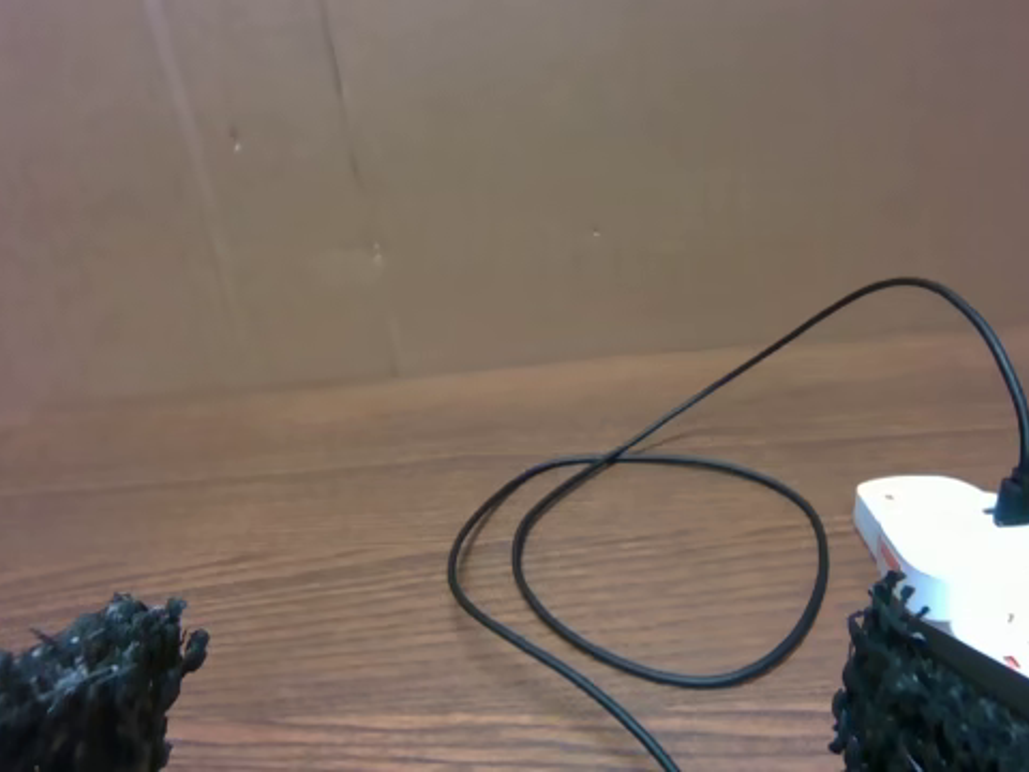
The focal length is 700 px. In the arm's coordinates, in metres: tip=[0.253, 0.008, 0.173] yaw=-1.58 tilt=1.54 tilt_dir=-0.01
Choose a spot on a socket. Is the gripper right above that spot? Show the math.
Socket: pixel (976, 562)
Going straight down, the gripper lands: below the image
Offset right in the image ≈ 0.170 m
Offset up in the image ≈ 0.152 m
Image right, in the arm's axes = (cos(yaw), sin(yaw)) = (cos(-1.58), sin(-1.58)) = (-0.009, -1.000)
Image up, in the arm's axes = (-sin(yaw), cos(yaw)) = (1.000, -0.009)
Move = offset right × image right + offset up × image up = 0.170 × (-0.009, -1.000) + 0.152 × (1.000, -0.009) = (0.150, -0.171) m
Goal = tip + move = (0.253, 0.008) + (0.150, -0.171) = (0.403, -0.163) m
Length of the move = √(0.150² + (-0.171)²) = 0.227 m
Lined up (within 0.02 m)? 0.227 ≥ 0.02, so no
